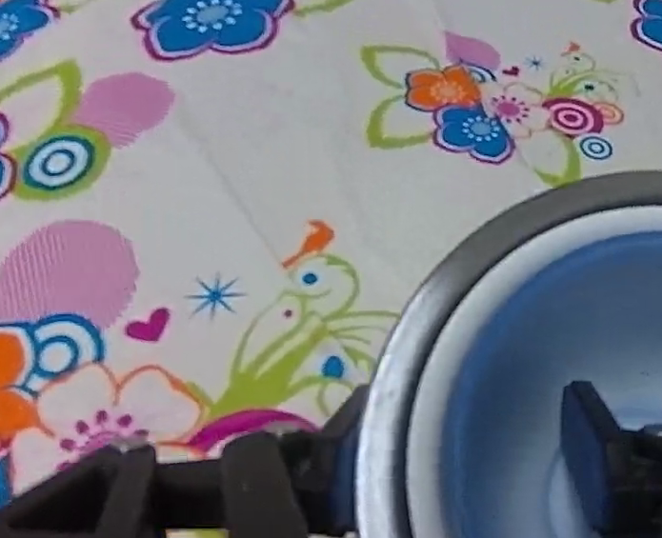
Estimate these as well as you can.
Which is closer to the camera if you compare the spot at 604,334 and the spot at 490,126? -> the spot at 604,334
